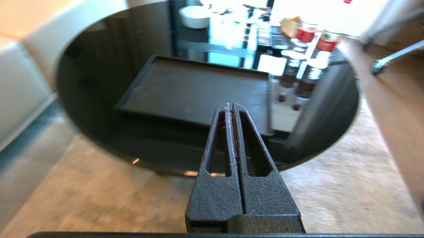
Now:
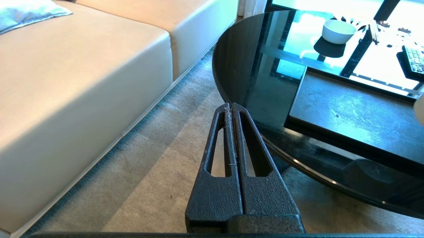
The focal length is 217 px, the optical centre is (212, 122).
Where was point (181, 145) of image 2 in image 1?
[71, 159]
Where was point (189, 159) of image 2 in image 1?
[79, 172]
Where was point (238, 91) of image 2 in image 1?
[72, 91]
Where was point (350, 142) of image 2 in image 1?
[174, 120]
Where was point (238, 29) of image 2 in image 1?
[95, 26]
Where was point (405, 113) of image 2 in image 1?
[237, 83]
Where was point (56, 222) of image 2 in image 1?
out of view
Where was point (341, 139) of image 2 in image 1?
[166, 119]
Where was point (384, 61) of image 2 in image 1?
[236, 38]
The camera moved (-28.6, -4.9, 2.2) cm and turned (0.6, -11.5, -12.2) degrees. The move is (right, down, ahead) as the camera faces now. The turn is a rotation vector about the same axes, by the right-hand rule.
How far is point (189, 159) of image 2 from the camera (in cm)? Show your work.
In image 1: (79, 172)
Lens distortion: small
Corrected for the turn = (79, 172) rotated by (-0.6, 11.5, 12.2) degrees = (126, 147)
Shift in x = 126 - 189 = -63 px
Pixels from centre = 126 - 212 = -86 px
Depth = (focal length * move right - pixels from centre * move ahead) / shift = (217 * (-28.6) - (-86) * 2.2) / (-63) = (-6206.2 - (-189.2)) / (-63) = -6017 / (-63) = 95.5 cm
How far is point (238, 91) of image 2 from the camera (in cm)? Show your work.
In image 1: (72, 91)
Lens distortion: small
Corrected for the turn = (72, 91) rotated by (-0.6, 11.5, 12.2) degrees = (135, 74)
Shift in x = 135 - 238 = -103 px
Pixels from centre = 135 - 212 = -77 px
Depth = (focal length * move right - pixels from centre * move ahead) / shift = (217 * (-28.6) - (-77) * 2.2) / (-103) = (-6206.2 - (-169.4)) / (-103) = -6036.8 / (-103) = 58.6 cm
